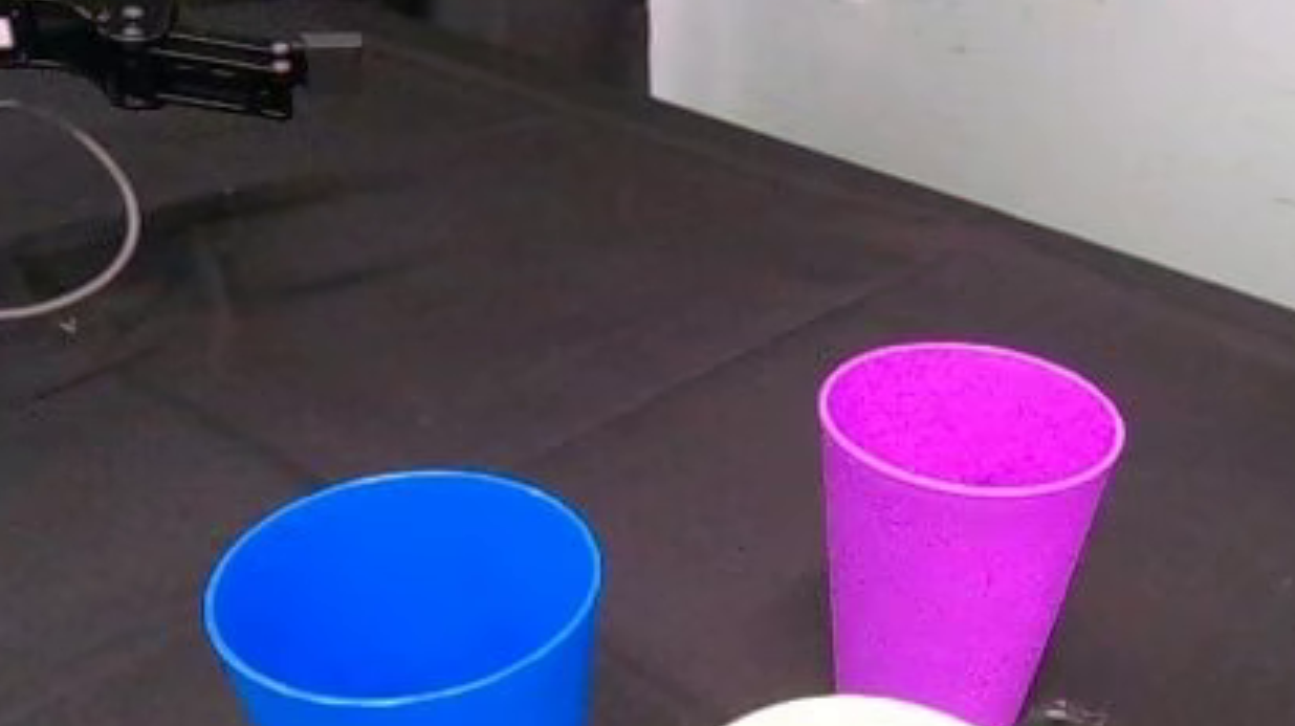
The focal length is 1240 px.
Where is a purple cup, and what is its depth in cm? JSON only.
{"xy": [969, 451], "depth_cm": 29.7}
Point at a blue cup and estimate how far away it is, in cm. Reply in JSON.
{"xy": [403, 620], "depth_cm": 24.3}
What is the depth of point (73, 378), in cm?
41.5
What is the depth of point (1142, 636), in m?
0.330
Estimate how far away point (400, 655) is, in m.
0.246
